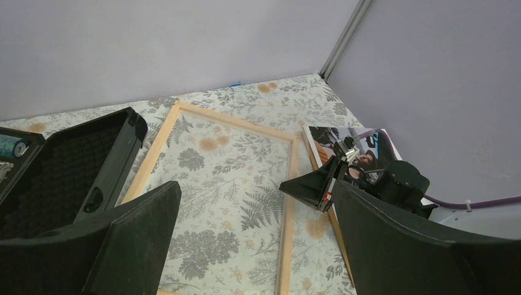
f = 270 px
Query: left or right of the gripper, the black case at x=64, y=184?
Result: With the gripper as reference, the black case at x=64, y=184 sits to the left.
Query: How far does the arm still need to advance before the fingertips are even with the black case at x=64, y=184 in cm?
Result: The approach depth from the fingertips to the black case at x=64, y=184 is about 13.5 cm.
